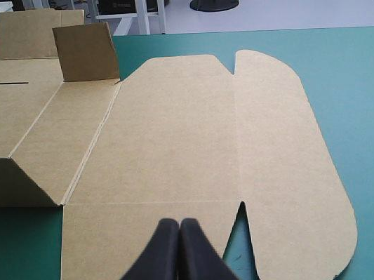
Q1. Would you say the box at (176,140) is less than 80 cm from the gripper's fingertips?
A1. Yes.

